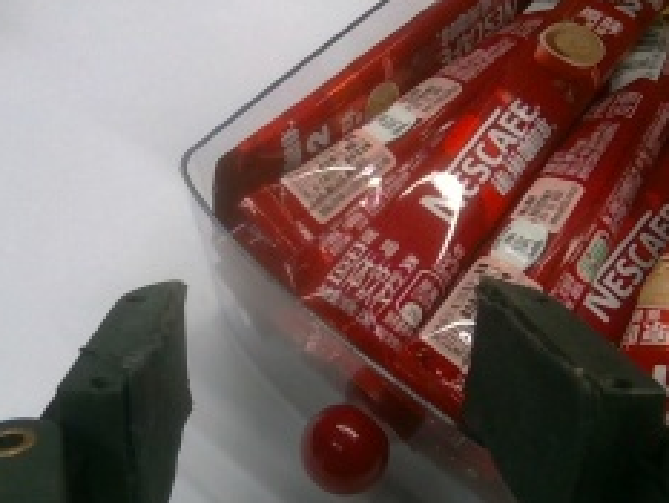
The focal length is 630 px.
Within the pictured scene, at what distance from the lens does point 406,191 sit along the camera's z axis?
13.8 centimetres

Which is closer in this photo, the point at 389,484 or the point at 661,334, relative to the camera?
the point at 661,334

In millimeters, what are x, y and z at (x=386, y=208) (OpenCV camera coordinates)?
(11, -9, 137)

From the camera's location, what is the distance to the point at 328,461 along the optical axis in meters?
0.115

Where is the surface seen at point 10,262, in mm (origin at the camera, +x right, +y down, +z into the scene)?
(-98, 3, 179)

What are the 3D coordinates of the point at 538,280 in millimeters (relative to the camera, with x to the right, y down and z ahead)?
(39, 6, 126)

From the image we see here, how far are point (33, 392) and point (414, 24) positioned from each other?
13.6cm

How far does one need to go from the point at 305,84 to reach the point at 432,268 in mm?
55

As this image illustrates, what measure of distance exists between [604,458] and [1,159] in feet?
0.685

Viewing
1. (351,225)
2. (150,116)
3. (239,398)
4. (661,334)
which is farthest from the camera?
(150,116)

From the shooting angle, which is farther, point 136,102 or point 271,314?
point 136,102

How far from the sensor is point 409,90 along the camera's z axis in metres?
0.163

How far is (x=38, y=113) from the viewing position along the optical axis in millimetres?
229

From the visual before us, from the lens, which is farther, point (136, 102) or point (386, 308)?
point (136, 102)

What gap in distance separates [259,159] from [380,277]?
37mm

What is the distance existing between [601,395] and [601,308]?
0.066 metres

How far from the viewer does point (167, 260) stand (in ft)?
0.622

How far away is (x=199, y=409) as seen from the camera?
6.16 inches

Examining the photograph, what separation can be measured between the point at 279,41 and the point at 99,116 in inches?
3.74

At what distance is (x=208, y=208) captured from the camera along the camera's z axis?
0.421 feet

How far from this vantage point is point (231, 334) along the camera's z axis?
0.172 meters

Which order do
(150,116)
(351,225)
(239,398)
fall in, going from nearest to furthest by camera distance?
1. (351,225)
2. (239,398)
3. (150,116)

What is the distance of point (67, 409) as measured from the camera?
0.065 meters
